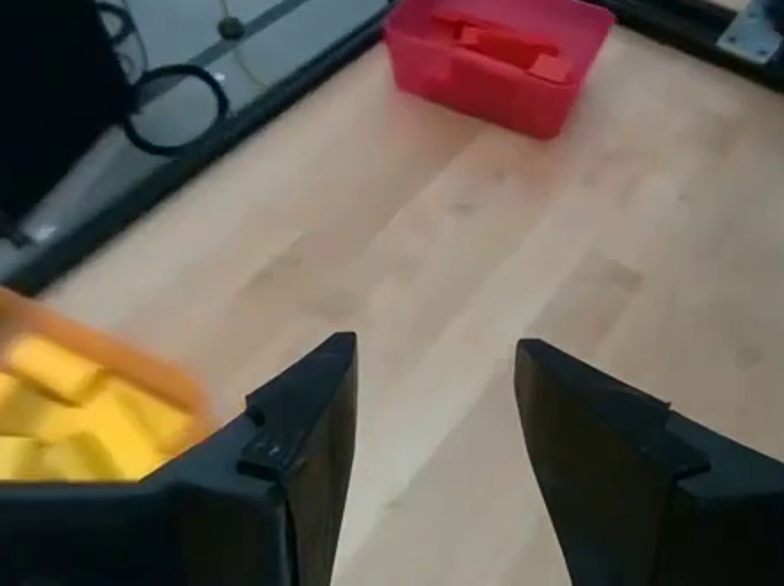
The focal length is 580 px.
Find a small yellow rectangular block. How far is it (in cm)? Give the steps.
Pixel: (114, 425)
Edge pixels: (103, 447), (139, 421)
Span in pixels = sqrt((139 - 103)**2 + (447 - 421)**2) = 44 px
Physical span ~ 2.5 cm
Depth = focal length * physical span / span in pixels = 580 * 2.5 / 44 = 33.0 cm
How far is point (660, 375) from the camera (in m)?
0.399
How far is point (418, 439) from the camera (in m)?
0.375
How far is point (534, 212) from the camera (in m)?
0.479
